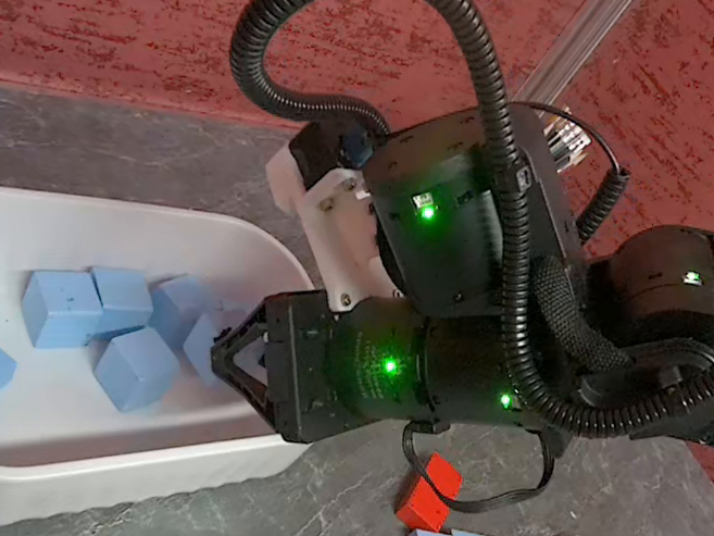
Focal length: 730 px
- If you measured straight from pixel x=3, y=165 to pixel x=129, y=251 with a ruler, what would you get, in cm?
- Best guess: 11.7 centimetres.
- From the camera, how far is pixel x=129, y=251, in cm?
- Somewhere near 47.7 centimetres.
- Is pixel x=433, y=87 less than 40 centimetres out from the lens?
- nope
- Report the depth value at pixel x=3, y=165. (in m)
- It's roughly 0.526 metres from the lens.
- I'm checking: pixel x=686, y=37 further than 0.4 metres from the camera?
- yep
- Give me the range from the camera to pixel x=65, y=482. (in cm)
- Looks like 33.5 centimetres.
